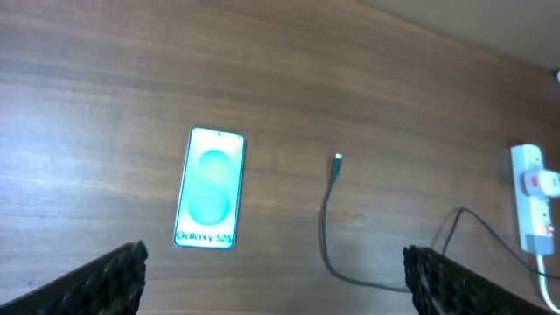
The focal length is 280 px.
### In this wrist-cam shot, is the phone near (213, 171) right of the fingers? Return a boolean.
false

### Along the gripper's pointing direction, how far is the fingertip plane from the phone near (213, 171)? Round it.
24 centimeters forward.

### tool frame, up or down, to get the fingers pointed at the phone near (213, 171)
Down.

